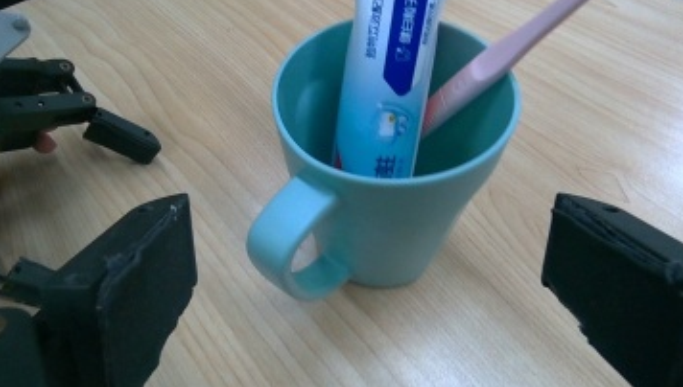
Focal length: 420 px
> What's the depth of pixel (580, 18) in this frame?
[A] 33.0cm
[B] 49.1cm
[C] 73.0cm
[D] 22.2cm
[A] 33.0cm
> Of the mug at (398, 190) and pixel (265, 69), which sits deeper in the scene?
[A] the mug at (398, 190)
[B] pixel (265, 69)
[B] pixel (265, 69)
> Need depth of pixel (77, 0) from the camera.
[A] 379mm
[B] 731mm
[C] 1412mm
[A] 379mm
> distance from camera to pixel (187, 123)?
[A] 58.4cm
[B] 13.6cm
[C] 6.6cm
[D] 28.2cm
[D] 28.2cm
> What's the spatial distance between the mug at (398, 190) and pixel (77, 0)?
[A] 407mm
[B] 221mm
[A] 407mm
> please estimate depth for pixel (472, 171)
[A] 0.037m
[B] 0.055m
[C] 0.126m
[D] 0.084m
[C] 0.126m
